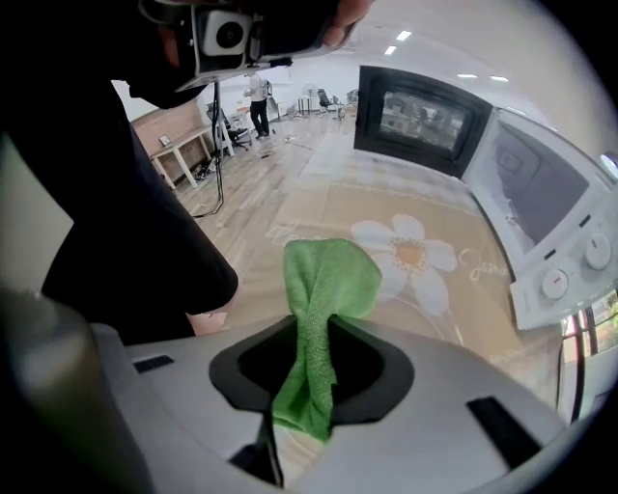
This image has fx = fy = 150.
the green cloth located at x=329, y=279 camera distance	0.112 metres
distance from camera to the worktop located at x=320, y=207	0.255 metres
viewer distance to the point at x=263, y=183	1.666 metres
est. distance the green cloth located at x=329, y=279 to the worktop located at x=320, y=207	0.170 metres
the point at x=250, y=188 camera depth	1.635 metres
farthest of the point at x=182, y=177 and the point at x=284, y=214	the point at x=182, y=177
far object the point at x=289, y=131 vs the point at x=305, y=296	the point at x=289, y=131
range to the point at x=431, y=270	0.173 metres
